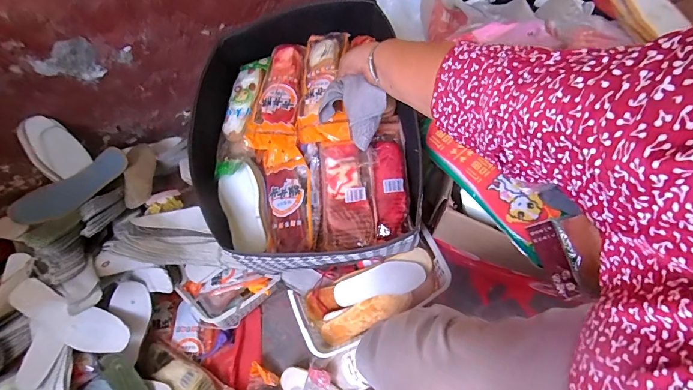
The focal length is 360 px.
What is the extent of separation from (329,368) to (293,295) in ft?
0.48

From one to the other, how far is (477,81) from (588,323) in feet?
0.76

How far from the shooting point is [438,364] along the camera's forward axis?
28.7 centimetres

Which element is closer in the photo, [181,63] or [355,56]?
[355,56]

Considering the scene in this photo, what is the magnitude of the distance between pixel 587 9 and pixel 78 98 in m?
1.25

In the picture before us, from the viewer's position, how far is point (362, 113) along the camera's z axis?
1.838ft

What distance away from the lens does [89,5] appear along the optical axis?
65.6cm

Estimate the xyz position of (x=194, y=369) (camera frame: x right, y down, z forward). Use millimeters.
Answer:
(-293, 338, 695)

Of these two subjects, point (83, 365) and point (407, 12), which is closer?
point (83, 365)

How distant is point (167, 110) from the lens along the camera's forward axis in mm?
910

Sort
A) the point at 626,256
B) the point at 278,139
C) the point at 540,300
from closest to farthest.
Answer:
the point at 626,256
the point at 278,139
the point at 540,300

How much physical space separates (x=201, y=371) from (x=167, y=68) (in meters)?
0.66

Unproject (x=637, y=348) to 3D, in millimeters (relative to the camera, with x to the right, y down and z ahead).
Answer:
(174, 92, 216)

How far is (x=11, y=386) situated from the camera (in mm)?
605

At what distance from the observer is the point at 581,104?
0.23 metres

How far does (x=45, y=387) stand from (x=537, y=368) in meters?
0.74

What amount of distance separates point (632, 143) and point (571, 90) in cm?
6.3

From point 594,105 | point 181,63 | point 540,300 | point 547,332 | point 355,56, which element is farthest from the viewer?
point 181,63

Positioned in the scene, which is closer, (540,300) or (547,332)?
(547,332)

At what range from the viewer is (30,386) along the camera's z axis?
1.960ft

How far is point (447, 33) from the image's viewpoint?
0.80 meters

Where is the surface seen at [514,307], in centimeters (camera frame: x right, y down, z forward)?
(34.0, 22.8, 72.8)

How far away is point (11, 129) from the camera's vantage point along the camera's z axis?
763mm
